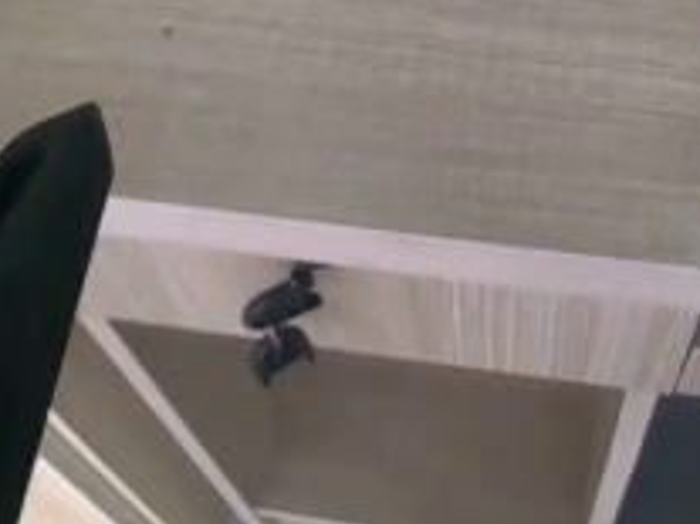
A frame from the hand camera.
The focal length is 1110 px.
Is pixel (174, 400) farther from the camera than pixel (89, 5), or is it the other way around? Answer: pixel (174, 400)
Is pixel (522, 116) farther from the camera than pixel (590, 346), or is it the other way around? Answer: pixel (590, 346)
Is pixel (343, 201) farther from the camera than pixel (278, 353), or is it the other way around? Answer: pixel (278, 353)
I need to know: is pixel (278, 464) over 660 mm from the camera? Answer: yep
